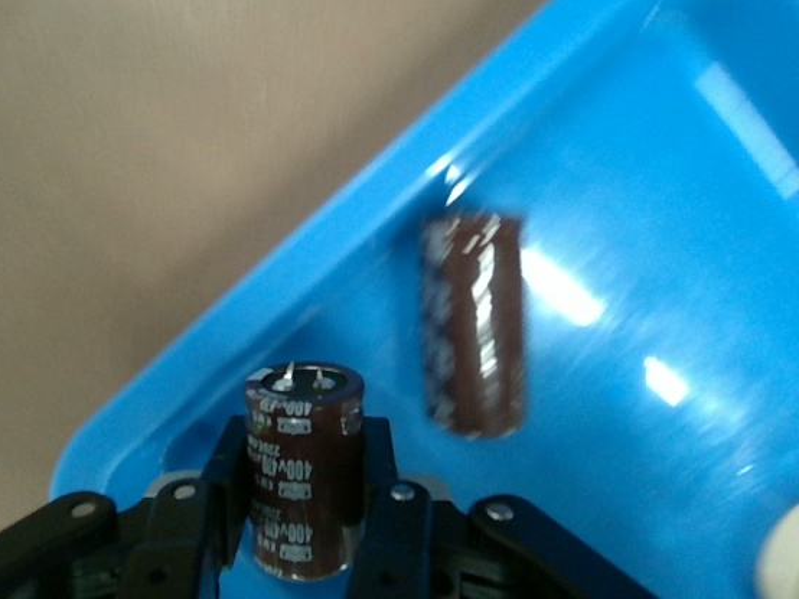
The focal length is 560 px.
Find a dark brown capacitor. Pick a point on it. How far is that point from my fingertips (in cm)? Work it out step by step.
Where the fingertips would meet: pixel (307, 470), depth: about 16.4 cm
Dark brown capacitor: pixel (303, 404), depth: about 12.8 cm
Ahead = object depth - fingertip depth = 12.8 - 16.4 = -3.6 cm
Right of the fingertips: about 0.2 cm
Down from the fingertips: about -2.9 cm
Total distance = sqrt(ahead^2 + right^2 + down^2) = sqrt((-3.6)^2 + 0.2^2 + (-2.9)^2) = 4.6 cm
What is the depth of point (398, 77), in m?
0.171
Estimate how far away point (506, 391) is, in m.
0.154
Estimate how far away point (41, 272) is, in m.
0.173
